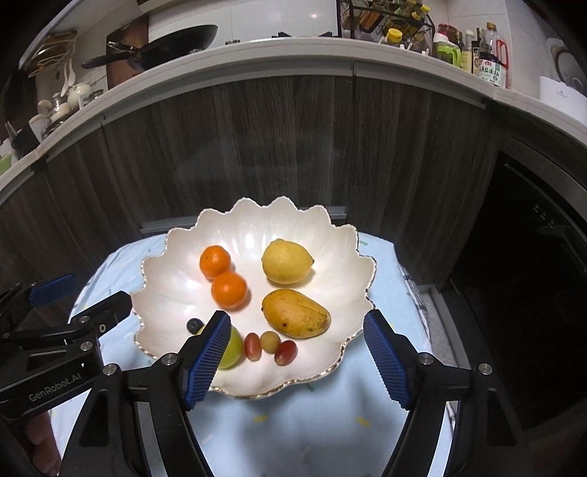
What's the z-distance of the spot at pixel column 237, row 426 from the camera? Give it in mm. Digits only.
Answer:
168
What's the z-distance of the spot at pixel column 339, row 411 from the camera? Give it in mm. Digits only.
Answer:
176
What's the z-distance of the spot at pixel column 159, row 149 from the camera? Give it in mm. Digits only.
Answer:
407
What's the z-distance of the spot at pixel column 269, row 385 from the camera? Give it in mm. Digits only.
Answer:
164
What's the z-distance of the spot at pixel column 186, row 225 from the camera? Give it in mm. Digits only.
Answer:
536
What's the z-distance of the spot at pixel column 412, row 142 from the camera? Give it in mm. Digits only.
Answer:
416
